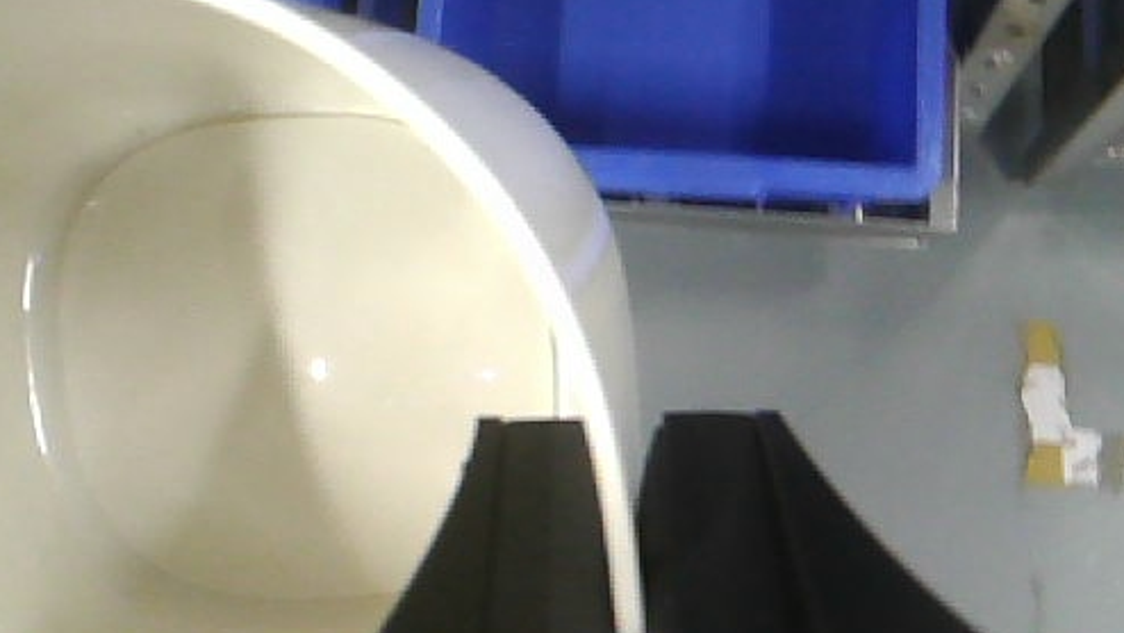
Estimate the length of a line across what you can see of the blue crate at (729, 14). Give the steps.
Physical size ~ 39.1 cm
Opposite edges: (422, 6), (945, 20)
Size in pixels = sqrt((945 - 422)**2 + (20 - 6)**2) = 523 px
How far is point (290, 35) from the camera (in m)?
0.12
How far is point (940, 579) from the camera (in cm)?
94.3
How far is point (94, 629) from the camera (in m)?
0.17
